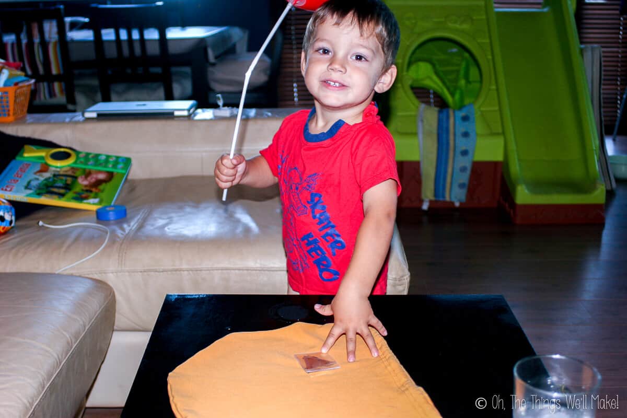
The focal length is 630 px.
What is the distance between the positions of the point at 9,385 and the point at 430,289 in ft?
5.62

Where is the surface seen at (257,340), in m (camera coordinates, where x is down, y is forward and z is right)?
(0.19, 0.90, -0.08)

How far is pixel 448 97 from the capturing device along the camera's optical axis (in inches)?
148

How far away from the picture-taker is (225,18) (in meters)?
5.25

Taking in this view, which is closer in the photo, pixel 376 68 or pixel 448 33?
pixel 376 68

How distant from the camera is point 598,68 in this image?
396 cm

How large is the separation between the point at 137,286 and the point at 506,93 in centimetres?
251

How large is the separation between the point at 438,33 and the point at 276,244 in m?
2.31

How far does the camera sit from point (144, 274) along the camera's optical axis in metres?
1.71

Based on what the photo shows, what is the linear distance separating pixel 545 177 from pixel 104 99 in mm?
2430

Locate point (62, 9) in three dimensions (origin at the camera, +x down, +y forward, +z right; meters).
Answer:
(-1.03, 3.26, -1.29)

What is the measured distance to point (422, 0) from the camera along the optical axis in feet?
12.3

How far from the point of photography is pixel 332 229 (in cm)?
122

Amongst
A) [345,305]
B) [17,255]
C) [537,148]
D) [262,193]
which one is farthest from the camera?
[537,148]

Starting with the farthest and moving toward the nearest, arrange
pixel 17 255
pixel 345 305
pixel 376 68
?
pixel 17 255 > pixel 376 68 > pixel 345 305

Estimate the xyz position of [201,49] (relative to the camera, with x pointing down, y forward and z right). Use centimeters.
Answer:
(-85, 336, -59)

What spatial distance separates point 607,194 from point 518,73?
909 mm

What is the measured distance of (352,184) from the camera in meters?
1.18

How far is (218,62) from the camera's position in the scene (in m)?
3.64

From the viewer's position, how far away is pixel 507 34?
4004 millimetres

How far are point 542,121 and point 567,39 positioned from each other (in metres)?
0.52

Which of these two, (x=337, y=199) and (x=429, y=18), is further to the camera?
(x=429, y=18)
